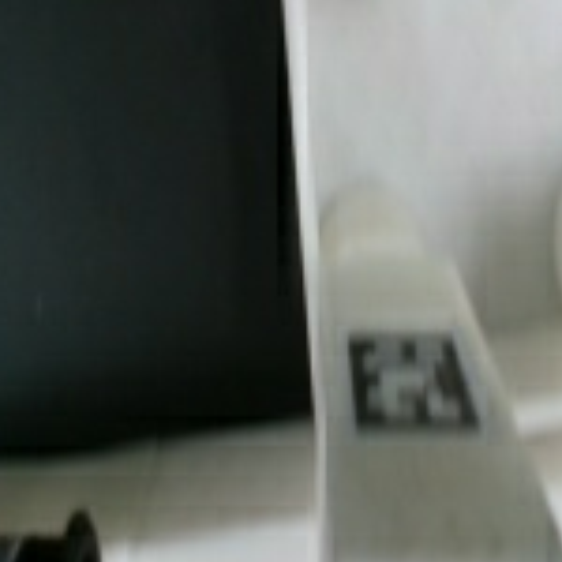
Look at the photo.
the point at (1, 481) depth (from camera): 174 mm
distance to the point at (192, 436) minus distance to the point at (369, 297): 50 mm
the point at (324, 211) camera range: 165 mm
measured distance the point at (357, 185) to the point at (466, 181): 30 mm
